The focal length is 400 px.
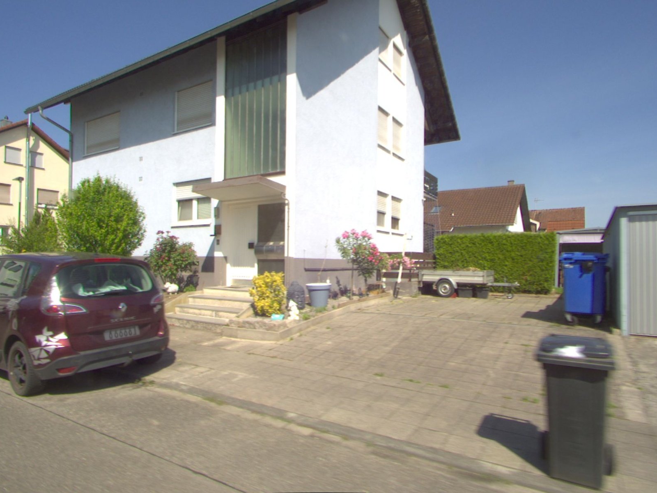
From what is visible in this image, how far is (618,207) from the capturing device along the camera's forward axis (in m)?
6.63

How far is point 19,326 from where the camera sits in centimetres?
447

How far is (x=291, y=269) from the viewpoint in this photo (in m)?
9.60

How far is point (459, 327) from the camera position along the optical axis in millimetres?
7590

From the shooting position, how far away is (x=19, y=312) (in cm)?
452

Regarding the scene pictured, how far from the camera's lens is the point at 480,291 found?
12.3 meters

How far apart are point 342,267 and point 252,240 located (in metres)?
2.66

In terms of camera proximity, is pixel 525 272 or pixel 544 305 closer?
pixel 544 305

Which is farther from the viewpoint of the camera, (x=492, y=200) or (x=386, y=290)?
(x=492, y=200)

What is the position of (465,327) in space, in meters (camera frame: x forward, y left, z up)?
(7.56, -2.55, -1.46)

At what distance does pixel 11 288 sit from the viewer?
5364 millimetres

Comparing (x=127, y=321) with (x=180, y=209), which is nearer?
(x=127, y=321)

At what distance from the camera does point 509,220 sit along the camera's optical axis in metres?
26.7

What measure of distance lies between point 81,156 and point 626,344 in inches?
699

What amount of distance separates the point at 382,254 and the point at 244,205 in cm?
413

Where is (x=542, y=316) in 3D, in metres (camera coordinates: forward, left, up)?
(8.81, -4.62, -1.46)

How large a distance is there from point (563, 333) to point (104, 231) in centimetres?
948

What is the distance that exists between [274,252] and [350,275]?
9.00 feet

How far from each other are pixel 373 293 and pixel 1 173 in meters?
28.8

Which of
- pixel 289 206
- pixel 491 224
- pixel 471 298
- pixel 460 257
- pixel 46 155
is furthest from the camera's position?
pixel 46 155

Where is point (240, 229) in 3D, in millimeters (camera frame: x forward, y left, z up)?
(10939, 2419, 459)

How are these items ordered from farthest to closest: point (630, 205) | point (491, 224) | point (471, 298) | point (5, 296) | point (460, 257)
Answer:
point (491, 224)
point (460, 257)
point (471, 298)
point (630, 205)
point (5, 296)

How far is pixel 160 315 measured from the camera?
538 cm
